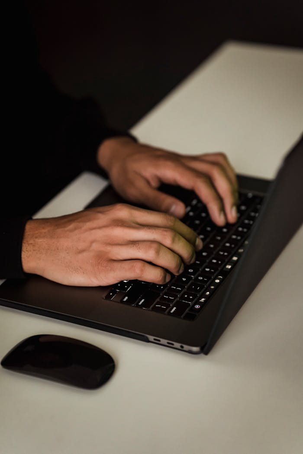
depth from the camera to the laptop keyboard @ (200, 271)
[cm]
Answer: Roughly 108cm.
